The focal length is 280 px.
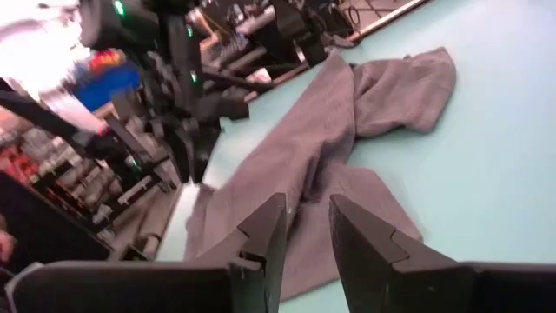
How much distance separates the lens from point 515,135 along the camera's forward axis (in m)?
0.27

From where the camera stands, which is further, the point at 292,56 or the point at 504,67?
the point at 292,56

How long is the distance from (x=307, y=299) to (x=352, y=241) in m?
0.20

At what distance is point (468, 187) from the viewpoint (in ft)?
0.83

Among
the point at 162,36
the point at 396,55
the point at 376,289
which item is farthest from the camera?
the point at 396,55

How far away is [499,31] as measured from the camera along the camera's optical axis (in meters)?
0.43

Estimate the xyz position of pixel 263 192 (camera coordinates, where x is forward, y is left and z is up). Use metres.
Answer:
(0.362, 0.019, -0.045)

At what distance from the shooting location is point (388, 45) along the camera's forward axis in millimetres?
630

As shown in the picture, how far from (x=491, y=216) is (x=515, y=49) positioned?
0.28 metres

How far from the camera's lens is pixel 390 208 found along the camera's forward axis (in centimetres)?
27.1

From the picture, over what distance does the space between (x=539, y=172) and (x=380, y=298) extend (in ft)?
0.84

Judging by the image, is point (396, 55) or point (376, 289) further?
point (396, 55)

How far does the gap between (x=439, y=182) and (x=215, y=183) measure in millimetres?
392

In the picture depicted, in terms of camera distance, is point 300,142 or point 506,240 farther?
point 300,142

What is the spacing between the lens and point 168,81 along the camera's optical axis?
333 millimetres

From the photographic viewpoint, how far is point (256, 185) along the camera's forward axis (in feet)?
1.25

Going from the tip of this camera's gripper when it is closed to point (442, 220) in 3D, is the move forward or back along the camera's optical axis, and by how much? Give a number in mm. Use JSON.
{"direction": "forward", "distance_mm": 133}

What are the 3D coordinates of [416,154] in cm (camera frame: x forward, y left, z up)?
(32.2, -16.0, 0.4)

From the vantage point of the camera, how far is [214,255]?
0.199 feet

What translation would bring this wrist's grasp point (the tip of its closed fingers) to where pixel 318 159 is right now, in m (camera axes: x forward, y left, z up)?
(0.236, -0.038, 0.016)

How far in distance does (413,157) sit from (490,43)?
25.7 cm

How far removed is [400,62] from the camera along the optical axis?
466 millimetres

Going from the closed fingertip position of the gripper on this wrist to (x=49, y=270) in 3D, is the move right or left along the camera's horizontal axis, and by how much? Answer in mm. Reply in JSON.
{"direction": "left", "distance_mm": 38}

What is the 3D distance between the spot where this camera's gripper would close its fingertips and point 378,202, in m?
0.20

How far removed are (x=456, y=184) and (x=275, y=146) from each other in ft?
0.83

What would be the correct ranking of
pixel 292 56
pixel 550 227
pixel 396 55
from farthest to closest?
pixel 292 56, pixel 396 55, pixel 550 227

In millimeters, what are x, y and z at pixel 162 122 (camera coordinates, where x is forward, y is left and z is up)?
(370, 155, 47)
